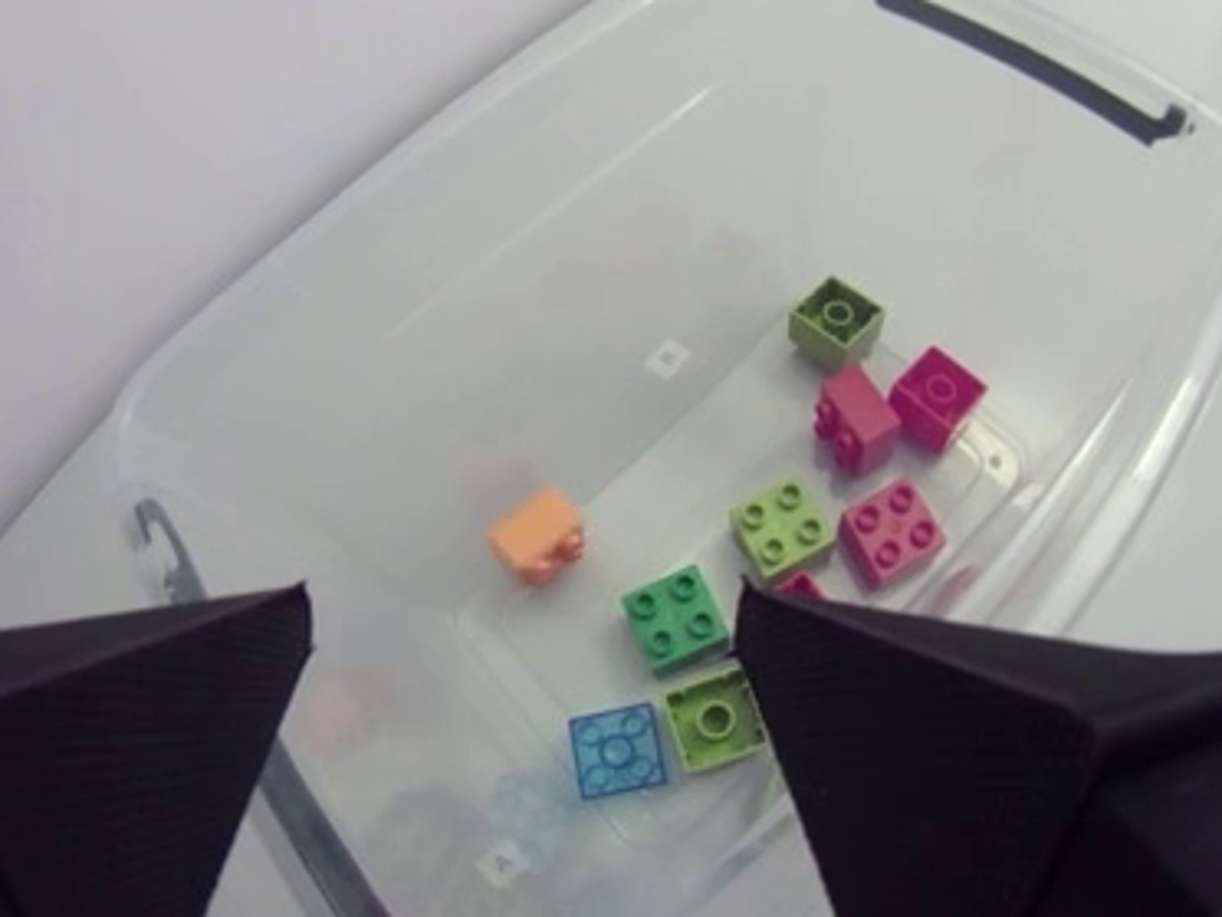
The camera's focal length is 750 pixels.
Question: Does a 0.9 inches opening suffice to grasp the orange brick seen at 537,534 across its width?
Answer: nope

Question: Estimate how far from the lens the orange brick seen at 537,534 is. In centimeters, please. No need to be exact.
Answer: 28 centimeters

